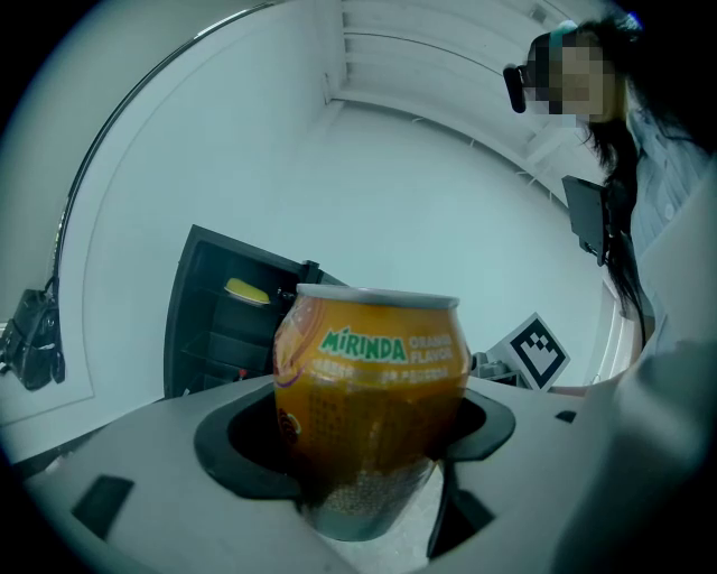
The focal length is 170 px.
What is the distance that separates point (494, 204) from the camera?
112.9cm

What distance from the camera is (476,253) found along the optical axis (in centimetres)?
111.1

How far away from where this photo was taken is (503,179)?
44.91 inches

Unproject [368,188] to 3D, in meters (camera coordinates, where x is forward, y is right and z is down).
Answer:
(1.135, 0.064, -0.719)

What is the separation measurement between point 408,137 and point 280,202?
1.228m

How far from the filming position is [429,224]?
112.4 cm

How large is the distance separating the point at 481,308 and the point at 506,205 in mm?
969

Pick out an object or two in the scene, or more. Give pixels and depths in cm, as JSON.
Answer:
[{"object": "orange Mirinda can", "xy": [370, 370], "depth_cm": 5.6}]

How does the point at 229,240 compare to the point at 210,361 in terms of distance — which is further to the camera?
the point at 210,361

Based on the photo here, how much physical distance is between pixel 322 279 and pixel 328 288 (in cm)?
39.1

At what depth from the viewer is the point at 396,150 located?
1160 mm

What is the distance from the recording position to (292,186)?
111.3 centimetres

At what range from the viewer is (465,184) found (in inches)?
44.93

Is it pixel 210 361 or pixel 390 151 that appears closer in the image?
pixel 210 361

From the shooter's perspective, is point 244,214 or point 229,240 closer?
point 229,240

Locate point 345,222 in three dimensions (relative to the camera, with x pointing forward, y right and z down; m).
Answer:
(1.121, -0.094, -0.446)

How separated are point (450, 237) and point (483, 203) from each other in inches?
19.08

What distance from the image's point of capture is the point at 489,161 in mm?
1152
